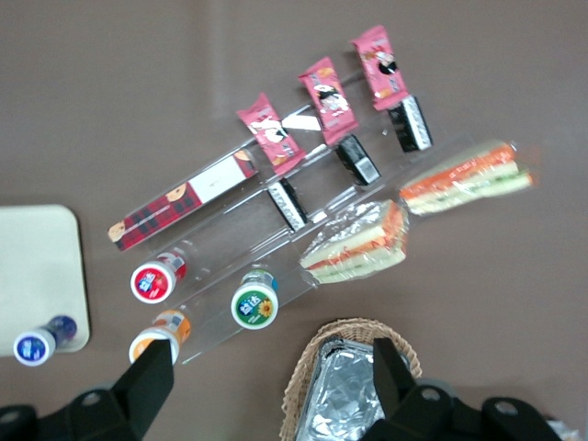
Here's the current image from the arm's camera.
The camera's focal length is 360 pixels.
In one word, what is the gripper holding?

Nothing

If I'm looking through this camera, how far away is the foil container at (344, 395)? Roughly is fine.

621 millimetres

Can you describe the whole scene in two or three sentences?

Packaged snacks, white-capped bottles and two sandwich packs are arranged on and around a clear stand on a grey-brown surface. A pale board with a blue-labelled bottle on it is at the left, and a woven basket holding a shiny silver item is near the bottom. Two dark gripper fingers reach in from the bottom edge.

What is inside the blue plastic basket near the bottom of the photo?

The basket is tan and woven, not blue plastic, and it holds a shiny silver item.

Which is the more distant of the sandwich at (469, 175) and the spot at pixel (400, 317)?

the spot at pixel (400, 317)

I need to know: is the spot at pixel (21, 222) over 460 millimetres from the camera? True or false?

true

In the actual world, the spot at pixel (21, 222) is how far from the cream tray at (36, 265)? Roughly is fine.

81 millimetres

